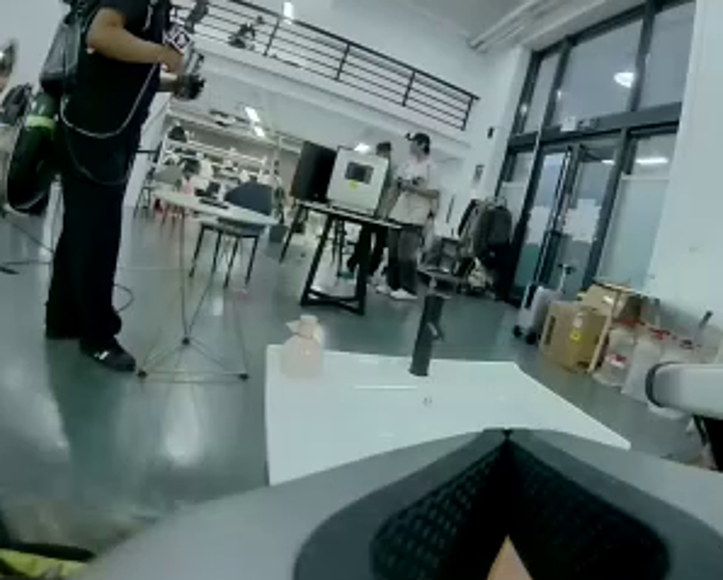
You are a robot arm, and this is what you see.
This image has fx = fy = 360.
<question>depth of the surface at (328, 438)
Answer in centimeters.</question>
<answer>54.2 centimeters.</answer>
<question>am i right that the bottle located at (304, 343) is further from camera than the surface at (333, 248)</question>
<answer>No.</answer>
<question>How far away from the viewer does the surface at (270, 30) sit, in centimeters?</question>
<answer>544.1 centimeters.</answer>
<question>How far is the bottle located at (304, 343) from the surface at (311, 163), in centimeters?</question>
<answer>253.3 centimeters.</answer>
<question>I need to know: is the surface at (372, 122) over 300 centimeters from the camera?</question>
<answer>Yes.</answer>
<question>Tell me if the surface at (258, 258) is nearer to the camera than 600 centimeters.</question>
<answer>Yes.</answer>
